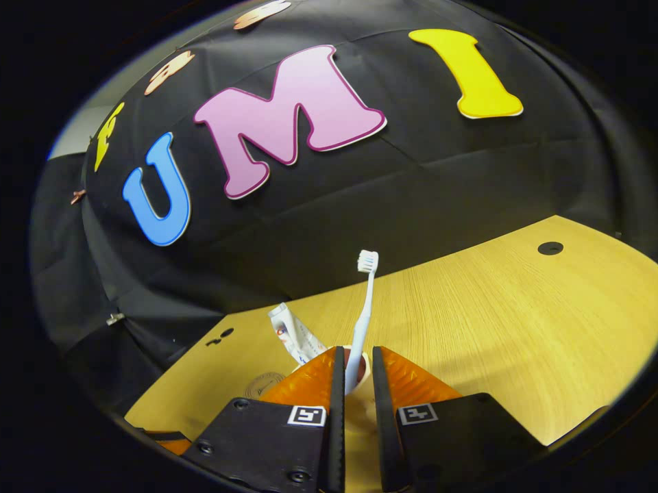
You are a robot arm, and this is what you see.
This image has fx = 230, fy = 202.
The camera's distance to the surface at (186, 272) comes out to 60 cm.
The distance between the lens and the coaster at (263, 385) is 29 cm.
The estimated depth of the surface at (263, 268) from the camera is 55 cm.
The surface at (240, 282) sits 59 cm from the camera.
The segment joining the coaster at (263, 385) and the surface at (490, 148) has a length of 64 cm.
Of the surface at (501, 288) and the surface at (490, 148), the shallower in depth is the surface at (501, 288).
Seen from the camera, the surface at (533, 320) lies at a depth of 16 cm.
